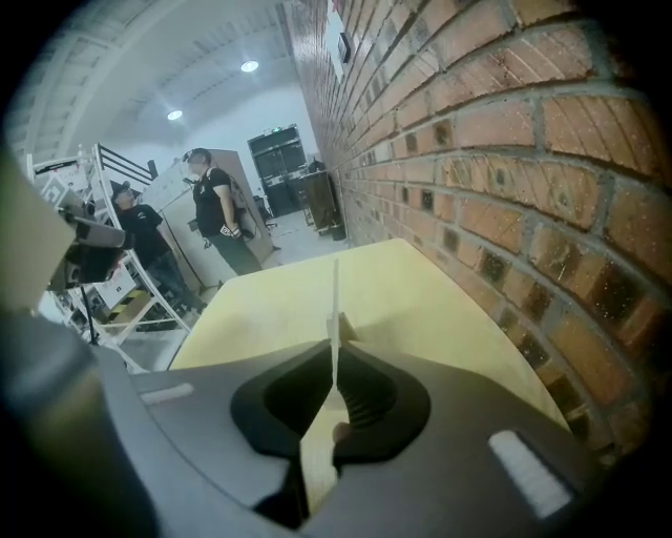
<question>If I'm looking through this camera, how far away is the spot at pixel x=204, y=291? In m, please. Leave out the unit.</question>
<answer>2.044</answer>
<question>distance from camera to the spot at pixel x=225, y=272? In m, please. Leave out the unit.</question>
<answer>1.974</answer>
<question>Distance of the spot at pixel x=317, y=323 relative to the spot at pixel x=204, y=291? In m, please. Leave out the unit.</question>
<answer>2.726</answer>
<question>Is the distance from the camera to the spot at pixel x=259, y=221 greater than the distance to the spot at pixel x=317, y=323? Yes or no?</question>
<answer>Yes.</answer>
<question>how far apart the spot at pixel x=225, y=272 and the spot at pixel x=257, y=317
In m, please. Leave out the unit.</question>
<answer>2.179</answer>
